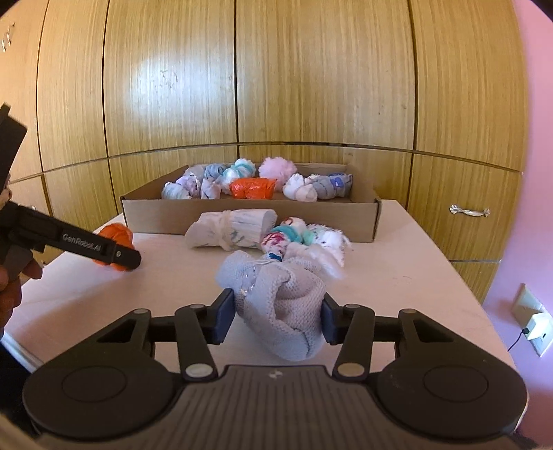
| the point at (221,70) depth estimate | 39.2 cm. |
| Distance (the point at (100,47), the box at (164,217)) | 49.4 cm. |
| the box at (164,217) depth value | 28.6 cm. |
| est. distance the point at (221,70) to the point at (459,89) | 43.7 cm. |
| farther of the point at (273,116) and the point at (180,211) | The point at (273,116). |
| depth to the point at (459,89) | 33.5 cm. |
